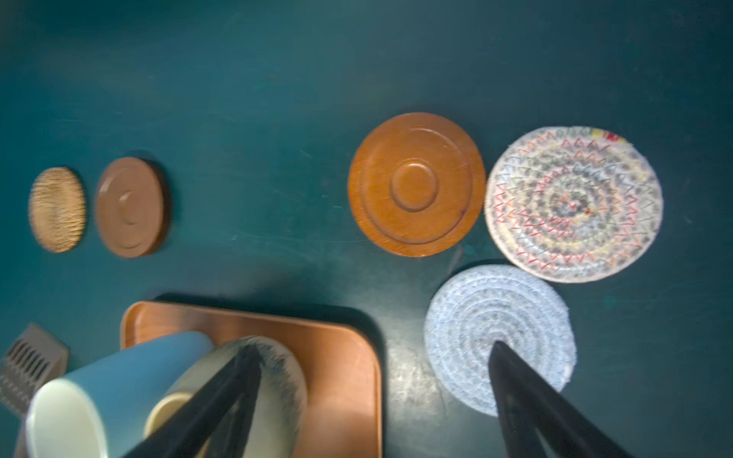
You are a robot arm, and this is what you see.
Question: What's the forward offset of the orange-brown wooden tray located at 337,357 from the fingertips along the tool axis? I need it in cm. No need to be exact. Say it as you would aloud.
Answer: nine centimetres

Question: I need the distance from the fingertips to the light blue cup located at 90,409. I need it in cm. No need to be exact. Say it as you would aloud.
Answer: twenty-two centimetres

Question: Is the orange-brown wooden tray located at 337,357 rightward of where the gripper currently is? (Y/N)
Answer: N

